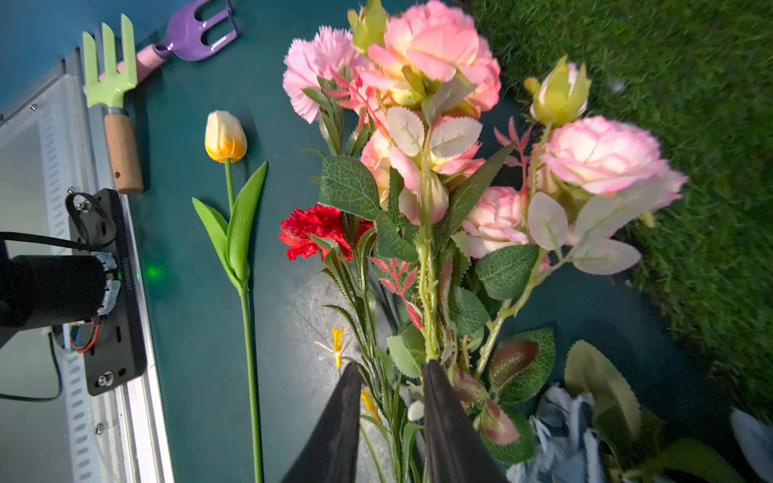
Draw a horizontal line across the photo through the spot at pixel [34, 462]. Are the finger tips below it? No.
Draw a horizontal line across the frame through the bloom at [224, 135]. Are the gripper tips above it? No.
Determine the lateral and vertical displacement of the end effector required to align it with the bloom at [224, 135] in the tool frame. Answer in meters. Move 0.151 m to the left and 0.050 m up to align with the bloom at [224, 135].
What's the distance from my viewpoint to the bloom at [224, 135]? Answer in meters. Depth: 0.248 m.
